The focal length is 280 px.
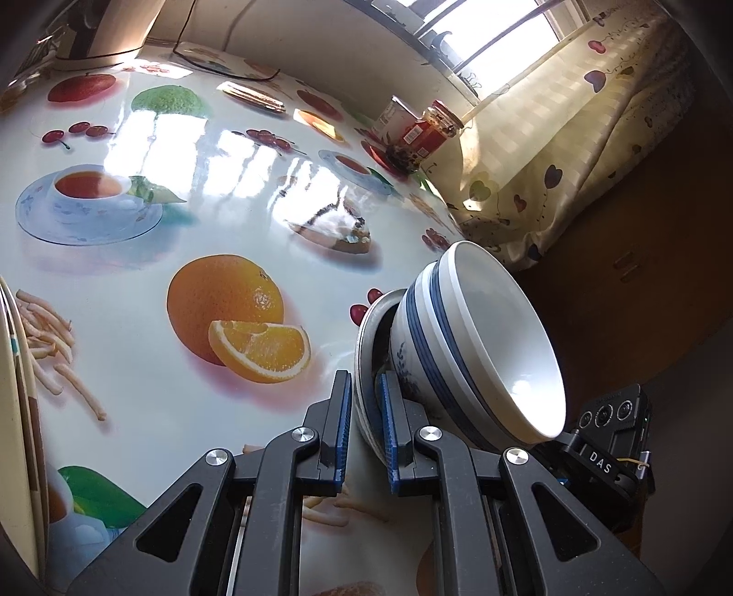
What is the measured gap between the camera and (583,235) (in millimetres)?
781

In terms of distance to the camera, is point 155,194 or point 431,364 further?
point 155,194

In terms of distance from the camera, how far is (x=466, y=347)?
93 mm

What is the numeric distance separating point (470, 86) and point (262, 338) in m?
0.78

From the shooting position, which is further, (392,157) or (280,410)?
(392,157)

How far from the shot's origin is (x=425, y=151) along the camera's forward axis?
399 mm

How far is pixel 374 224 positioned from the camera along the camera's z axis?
0.27 metres

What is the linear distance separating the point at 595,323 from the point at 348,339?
3.289 feet

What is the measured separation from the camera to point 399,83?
1.583 ft

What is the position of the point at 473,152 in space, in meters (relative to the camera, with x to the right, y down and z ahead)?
(0.247, -0.353, 0.538)

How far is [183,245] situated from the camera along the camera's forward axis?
0.13 meters

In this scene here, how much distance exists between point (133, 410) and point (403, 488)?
103mm

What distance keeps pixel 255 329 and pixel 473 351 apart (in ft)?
0.34

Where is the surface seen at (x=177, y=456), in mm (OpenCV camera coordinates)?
(-74, 59, 82)

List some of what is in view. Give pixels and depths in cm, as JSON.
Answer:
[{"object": "glossy fruit-print tablecloth", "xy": [220, 220], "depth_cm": 15.1}, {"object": "heart-patterned curtain", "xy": [550, 151], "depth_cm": 50.8}, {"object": "small plate", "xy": [367, 349], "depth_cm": 12.5}, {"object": "printed orange", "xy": [225, 303], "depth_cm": 13.0}]

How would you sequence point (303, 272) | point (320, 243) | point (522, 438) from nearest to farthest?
point (522, 438) → point (303, 272) → point (320, 243)

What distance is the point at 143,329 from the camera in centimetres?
9.5

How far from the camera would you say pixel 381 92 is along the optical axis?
1.631ft
